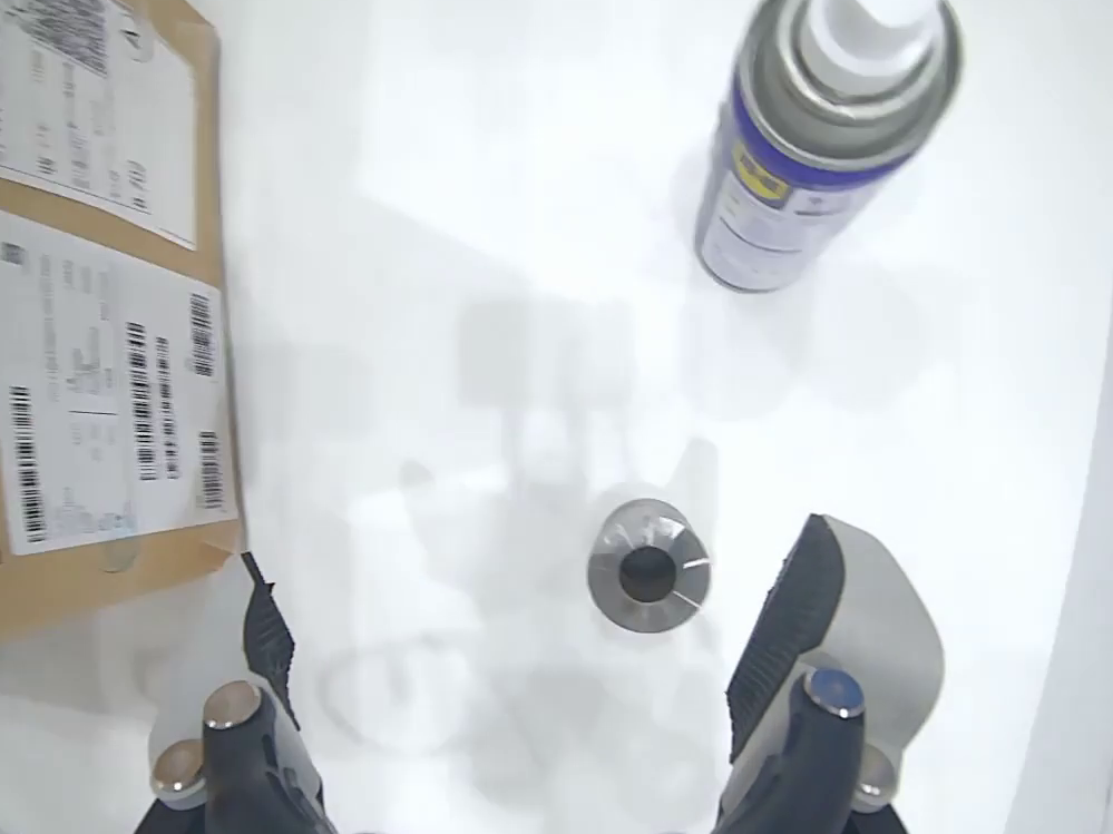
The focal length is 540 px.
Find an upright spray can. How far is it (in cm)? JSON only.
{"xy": [827, 121], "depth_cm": 9.9}
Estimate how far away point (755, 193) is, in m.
0.127
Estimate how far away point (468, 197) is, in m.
0.213
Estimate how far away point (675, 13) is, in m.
0.191
